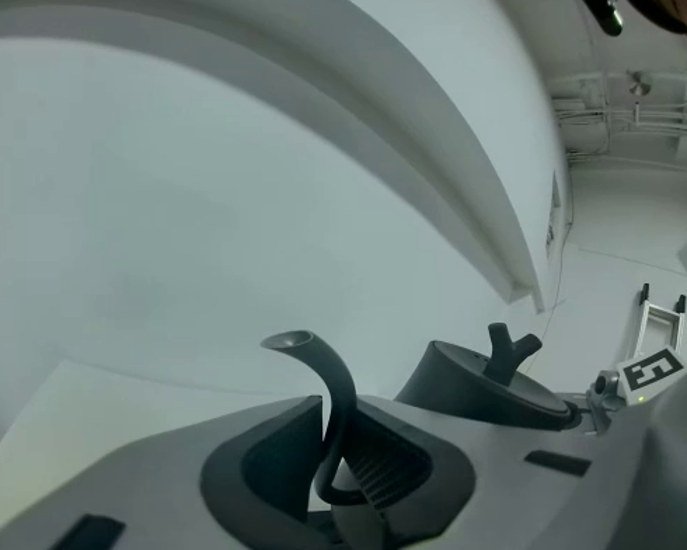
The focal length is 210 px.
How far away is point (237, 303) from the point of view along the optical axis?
0.366 m

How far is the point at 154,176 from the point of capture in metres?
0.257

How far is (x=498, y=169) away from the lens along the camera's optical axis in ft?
1.555

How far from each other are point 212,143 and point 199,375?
0.434 m

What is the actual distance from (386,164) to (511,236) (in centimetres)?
61.8

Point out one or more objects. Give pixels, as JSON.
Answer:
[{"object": "thin spout", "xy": [338, 406]}]

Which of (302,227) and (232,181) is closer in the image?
(232,181)

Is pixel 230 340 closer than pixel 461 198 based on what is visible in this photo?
Yes

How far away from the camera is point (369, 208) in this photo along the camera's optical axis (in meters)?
0.483

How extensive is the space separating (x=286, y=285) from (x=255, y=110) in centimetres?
34.0

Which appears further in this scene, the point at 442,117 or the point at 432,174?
the point at 432,174

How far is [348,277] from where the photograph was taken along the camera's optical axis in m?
0.485

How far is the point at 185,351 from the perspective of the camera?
323 millimetres

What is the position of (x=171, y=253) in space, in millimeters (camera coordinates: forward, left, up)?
(293, 285, 42)

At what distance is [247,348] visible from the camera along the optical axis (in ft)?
1.275

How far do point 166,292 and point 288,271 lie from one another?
8.98 inches

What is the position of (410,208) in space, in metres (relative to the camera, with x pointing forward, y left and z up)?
(0.551, -0.178, 0.180)

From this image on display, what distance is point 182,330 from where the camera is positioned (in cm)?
31.7
